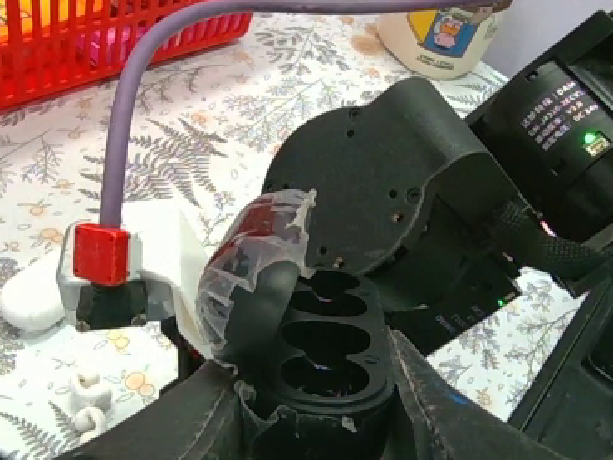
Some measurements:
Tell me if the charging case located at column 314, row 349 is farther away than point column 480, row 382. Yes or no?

no

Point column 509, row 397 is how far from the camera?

0.458 metres

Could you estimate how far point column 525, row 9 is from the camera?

0.771 metres

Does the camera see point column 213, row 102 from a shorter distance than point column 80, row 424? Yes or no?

no

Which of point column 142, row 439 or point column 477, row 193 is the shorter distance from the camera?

point column 142, row 439

